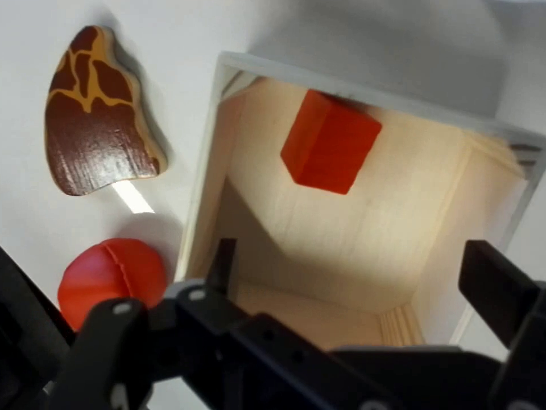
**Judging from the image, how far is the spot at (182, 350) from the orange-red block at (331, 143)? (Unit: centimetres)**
Best guess: 11.6 centimetres.

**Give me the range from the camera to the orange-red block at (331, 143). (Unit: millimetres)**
About 193 millimetres.

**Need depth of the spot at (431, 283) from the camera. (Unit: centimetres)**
I'd estimate 23.0 centimetres.

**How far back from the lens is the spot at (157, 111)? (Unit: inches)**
Somewhere near 9.0 inches.

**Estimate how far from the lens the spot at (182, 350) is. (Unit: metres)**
The depth is 0.114 metres.

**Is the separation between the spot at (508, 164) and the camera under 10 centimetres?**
No

